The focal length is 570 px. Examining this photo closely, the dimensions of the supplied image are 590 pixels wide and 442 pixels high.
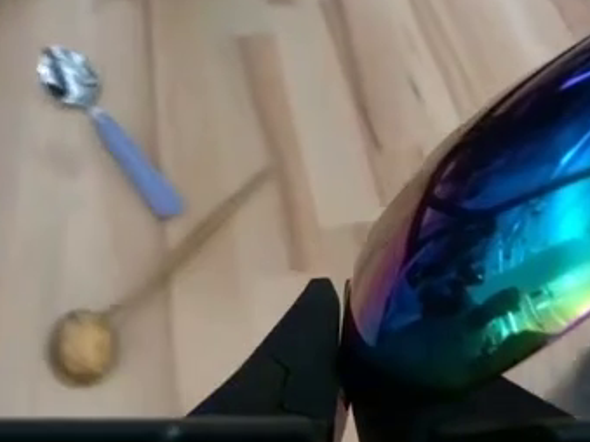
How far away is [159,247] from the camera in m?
0.342

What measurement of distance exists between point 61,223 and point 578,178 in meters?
0.337

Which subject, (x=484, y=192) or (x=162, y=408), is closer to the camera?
(x=484, y=192)

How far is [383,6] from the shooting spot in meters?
0.443

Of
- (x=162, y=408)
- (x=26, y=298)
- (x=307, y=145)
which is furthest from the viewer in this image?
(x=307, y=145)

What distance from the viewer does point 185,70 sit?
411 mm

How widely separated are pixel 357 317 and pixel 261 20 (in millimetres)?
397

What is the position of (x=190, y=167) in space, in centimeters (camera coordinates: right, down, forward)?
(-6.9, -3.5, 37.0)

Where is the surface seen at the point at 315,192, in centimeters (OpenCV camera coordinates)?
(1.3, -1.8, 36.0)

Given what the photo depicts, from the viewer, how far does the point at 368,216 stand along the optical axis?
1.151ft

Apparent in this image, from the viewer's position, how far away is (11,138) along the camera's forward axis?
383mm

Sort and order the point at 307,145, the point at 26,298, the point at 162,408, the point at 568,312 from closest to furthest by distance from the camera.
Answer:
1. the point at 568,312
2. the point at 162,408
3. the point at 26,298
4. the point at 307,145

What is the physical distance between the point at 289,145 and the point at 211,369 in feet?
0.508

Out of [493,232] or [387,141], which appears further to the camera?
[387,141]

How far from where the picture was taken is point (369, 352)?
0.075 metres

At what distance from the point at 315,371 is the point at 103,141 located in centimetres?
34.5

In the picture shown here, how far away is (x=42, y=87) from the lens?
405 mm

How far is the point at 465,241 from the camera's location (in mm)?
68

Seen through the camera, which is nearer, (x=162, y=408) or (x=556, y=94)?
(x=556, y=94)

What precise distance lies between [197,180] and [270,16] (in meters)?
0.159

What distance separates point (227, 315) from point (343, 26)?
0.801 ft

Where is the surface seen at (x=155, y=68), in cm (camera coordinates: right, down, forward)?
(-10.3, -11.2, 41.3)

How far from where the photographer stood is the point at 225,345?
1.025 ft
